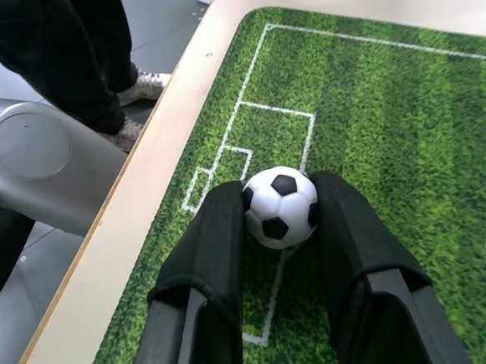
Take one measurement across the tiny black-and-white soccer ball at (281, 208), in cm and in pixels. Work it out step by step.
True size ≈ 2.2 cm
Opposite edges: (277, 167), (285, 247)
Apparent size = √((285 − 277)² + (247 − 167)²) = 80 px
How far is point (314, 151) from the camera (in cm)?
11.7
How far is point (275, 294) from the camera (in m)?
0.093
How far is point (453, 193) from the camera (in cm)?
10.6
